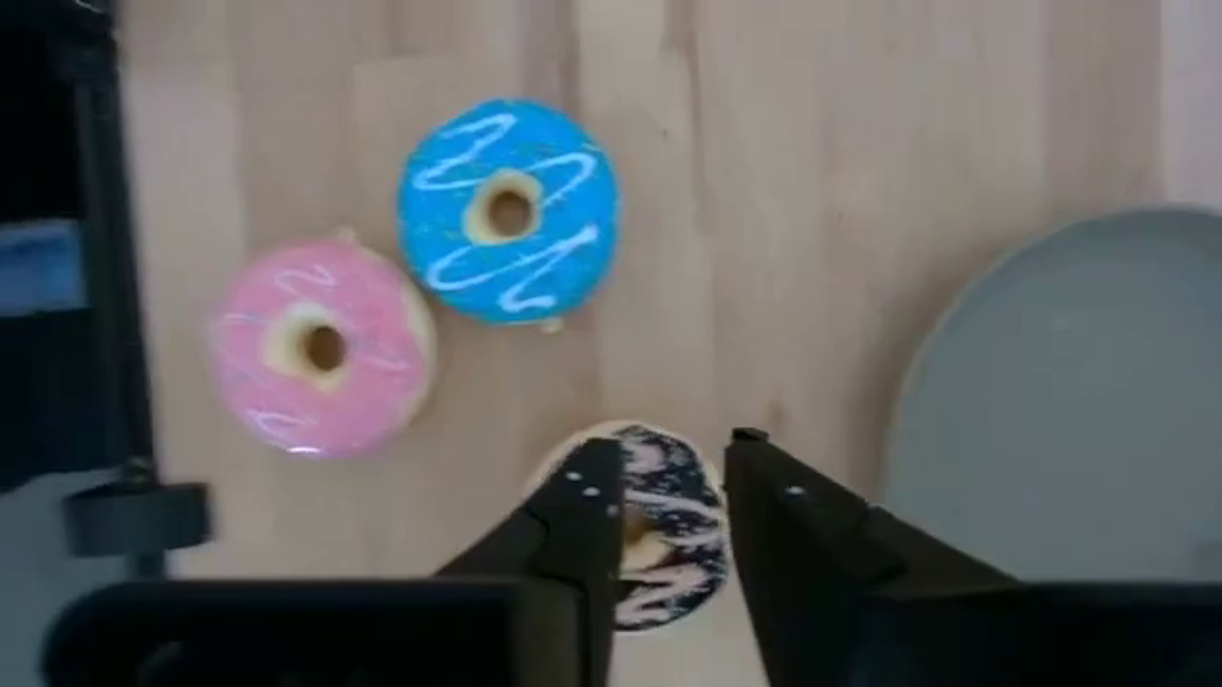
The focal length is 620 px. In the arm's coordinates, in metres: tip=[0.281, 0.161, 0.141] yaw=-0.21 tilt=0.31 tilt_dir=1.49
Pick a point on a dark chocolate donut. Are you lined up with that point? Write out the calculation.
Dark chocolate donut: pixel (667, 544)
Going straight down, the gripper lands at: (653, 375)
Offset right in the picture ≈ 0.005 m
Offset up in the picture ≈ -0.061 m
Picture right, in the arm's axes = (cos(yaw), sin(yaw)) = (cos(-0.21), sin(-0.21)) = (0.978, -0.208)
Picture up, in the arm's axes = (-sin(yaw), cos(yaw)) = (0.208, 0.978)
Move = offset right × picture right + offset up × picture up = 0.005 × (0.978, -0.208) + (-0.061) × (0.208, 0.978) = (-0.008, -0.061) m
Target = tip + move = (0.281, 0.161) + (-0.008, -0.061) = (0.273, 0.100) m
Distance to move = √((-0.008)² + (-0.061)²) = 0.062 m
Lined up (within 0.02 m)? 0.062 ≥ 0.02, so no
